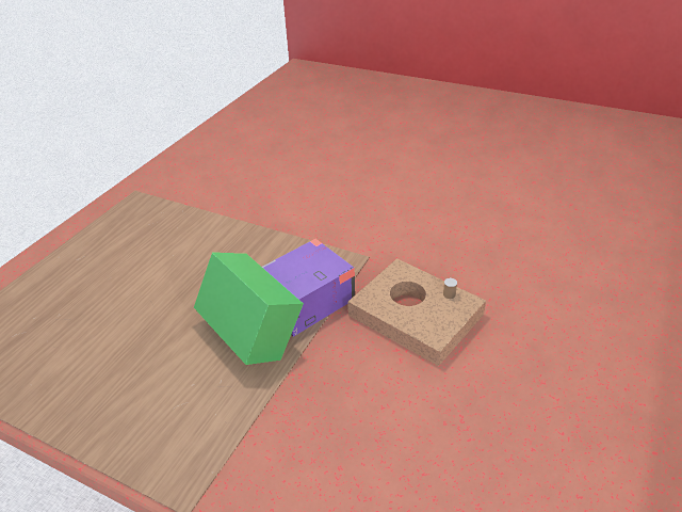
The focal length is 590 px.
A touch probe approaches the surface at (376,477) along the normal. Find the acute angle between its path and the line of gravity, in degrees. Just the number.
0
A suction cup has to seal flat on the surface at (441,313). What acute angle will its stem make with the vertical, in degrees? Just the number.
0
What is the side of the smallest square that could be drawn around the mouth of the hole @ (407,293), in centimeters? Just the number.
4.3
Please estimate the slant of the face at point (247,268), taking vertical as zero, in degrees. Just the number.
59
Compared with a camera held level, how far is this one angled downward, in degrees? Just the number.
40
